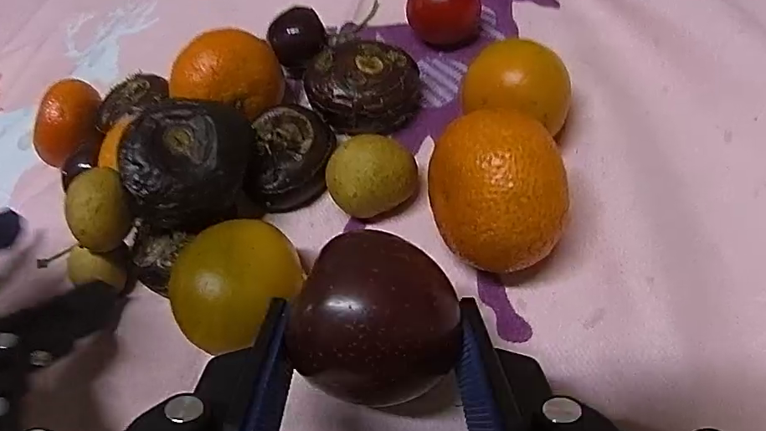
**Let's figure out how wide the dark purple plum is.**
3.8 cm

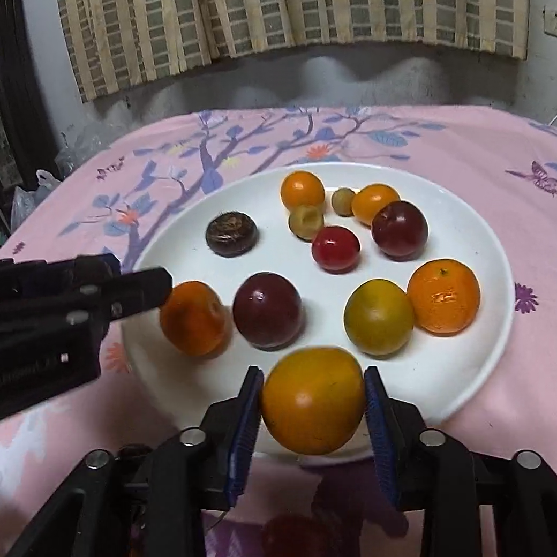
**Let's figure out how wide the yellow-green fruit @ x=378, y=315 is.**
3.8 cm

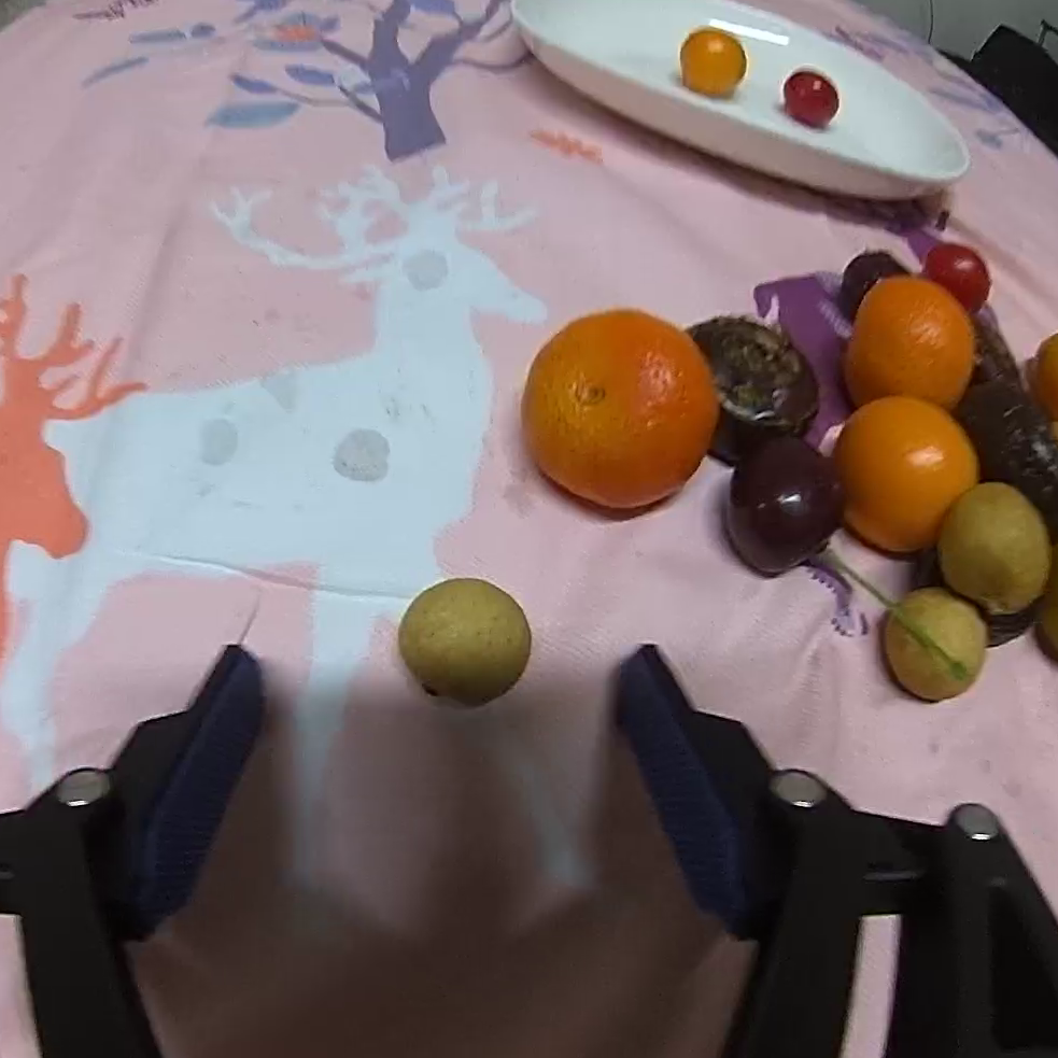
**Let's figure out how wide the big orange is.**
4.2 cm

